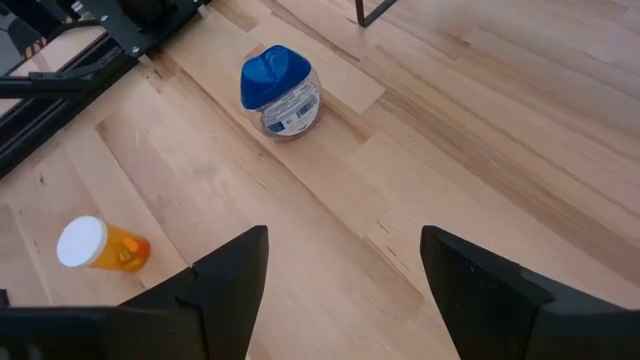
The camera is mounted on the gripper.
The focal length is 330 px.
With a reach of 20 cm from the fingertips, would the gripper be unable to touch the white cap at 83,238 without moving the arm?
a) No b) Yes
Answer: b
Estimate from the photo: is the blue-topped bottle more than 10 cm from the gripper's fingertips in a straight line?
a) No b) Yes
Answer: b
